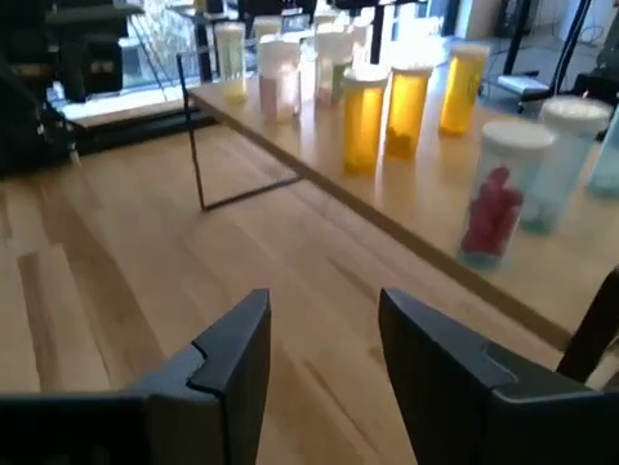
Prompt: What's the difference between how far the surface at x=40, y=118 is and how far the surface at x=219, y=355 is from the camera?
Response: 51.5 centimeters

Prompt: What's the difference between how far the surface at x=103, y=164 is and how far the surface at x=185, y=283 is from the camera?
Response: 20.0 centimeters

Prompt: What's the difference between how far the surface at x=268, y=257 is and how far the surface at x=566, y=122 is from the camera?
Response: 24.3 centimeters

Prompt: Find the depth of the surface at x=507, y=311.
Response: 18.4 centimeters

Prompt: Any idea how far the surface at x=507, y=311 is from the surface at x=219, y=355?
Response: 15.4 centimeters

Prompt: Compute the norm of the vector from the surface at x=566, y=122 to the surface at x=103, y=164.
Response: 58.3 centimeters

